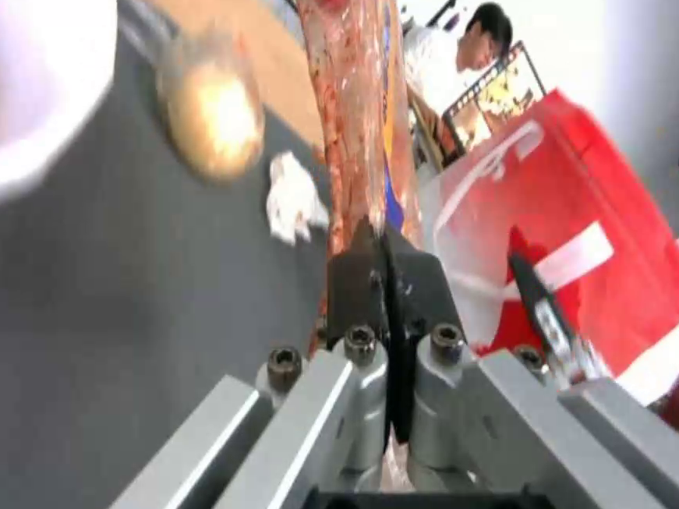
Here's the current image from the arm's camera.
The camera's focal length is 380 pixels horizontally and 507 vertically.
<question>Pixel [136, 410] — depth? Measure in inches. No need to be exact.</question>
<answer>about 8 in</answer>
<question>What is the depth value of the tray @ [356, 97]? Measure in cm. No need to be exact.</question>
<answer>about 14 cm</answer>
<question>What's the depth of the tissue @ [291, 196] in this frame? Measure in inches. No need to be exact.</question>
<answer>about 16 in</answer>
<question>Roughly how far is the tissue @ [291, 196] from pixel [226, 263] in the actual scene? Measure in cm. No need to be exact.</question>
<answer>about 12 cm</answer>
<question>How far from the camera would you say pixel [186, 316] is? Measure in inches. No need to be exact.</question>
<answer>about 10 in</answer>
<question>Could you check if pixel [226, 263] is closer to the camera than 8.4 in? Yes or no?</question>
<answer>no</answer>
